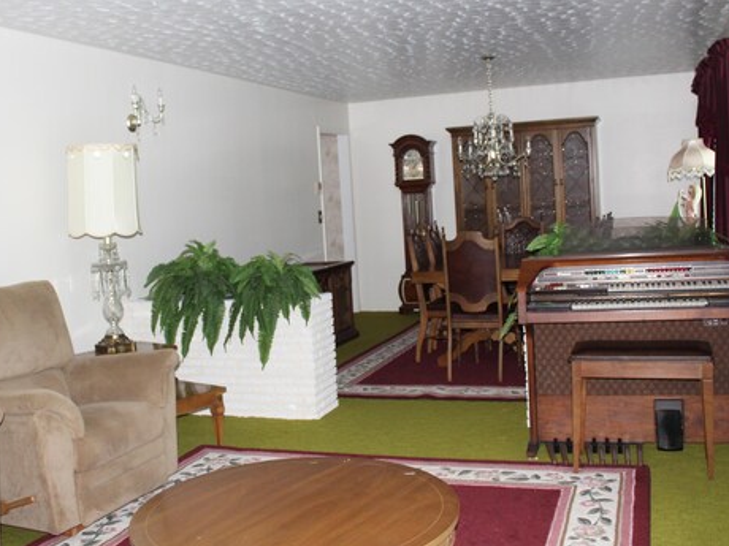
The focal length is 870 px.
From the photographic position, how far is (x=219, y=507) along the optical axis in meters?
2.67

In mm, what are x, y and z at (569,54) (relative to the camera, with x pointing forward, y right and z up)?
(7153, 1680, 1792)

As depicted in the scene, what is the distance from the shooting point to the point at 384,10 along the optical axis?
495cm

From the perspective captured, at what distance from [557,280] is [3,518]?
2605mm

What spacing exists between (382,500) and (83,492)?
60.3 inches

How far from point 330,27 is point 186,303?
1.93m

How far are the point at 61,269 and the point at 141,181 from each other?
103cm

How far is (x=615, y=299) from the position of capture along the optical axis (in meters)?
3.88

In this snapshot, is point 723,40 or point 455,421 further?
point 723,40

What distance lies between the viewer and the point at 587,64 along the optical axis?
779cm

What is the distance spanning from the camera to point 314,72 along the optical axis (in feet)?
23.8

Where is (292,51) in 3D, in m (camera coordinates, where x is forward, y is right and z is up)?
(6.17, -0.51, 1.58)

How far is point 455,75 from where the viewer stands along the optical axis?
315 inches

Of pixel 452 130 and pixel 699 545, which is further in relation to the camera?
pixel 452 130

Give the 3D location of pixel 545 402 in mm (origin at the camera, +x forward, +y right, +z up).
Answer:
(4348, 894, -640)

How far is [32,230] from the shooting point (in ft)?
15.8

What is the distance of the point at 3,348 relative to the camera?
12.9ft

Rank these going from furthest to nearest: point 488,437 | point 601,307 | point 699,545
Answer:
point 488,437, point 601,307, point 699,545

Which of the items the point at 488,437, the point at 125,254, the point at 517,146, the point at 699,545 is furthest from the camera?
the point at 517,146

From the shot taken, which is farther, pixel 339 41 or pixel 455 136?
pixel 455 136

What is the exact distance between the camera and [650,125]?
29.3 ft

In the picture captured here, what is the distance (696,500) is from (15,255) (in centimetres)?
358

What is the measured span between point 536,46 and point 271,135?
2.54 meters
